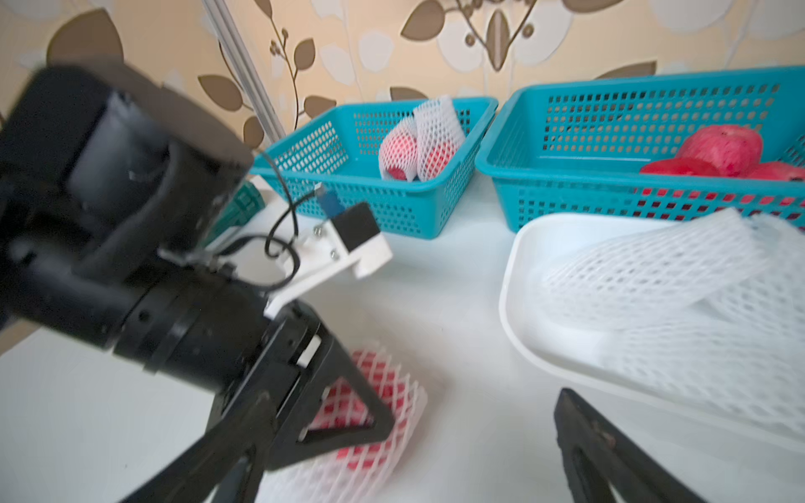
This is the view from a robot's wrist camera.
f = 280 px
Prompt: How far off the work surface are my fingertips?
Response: 0.151 metres.

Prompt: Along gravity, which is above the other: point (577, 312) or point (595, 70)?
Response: Point (595, 70).

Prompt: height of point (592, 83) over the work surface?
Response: 0.100 metres.

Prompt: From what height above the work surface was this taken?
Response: 0.249 metres.

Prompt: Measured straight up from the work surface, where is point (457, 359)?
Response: 0.000 metres.

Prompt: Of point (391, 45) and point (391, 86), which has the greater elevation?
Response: Point (391, 45).

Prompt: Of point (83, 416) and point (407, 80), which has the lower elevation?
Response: Point (83, 416).

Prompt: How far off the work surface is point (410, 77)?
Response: 0.131 metres.

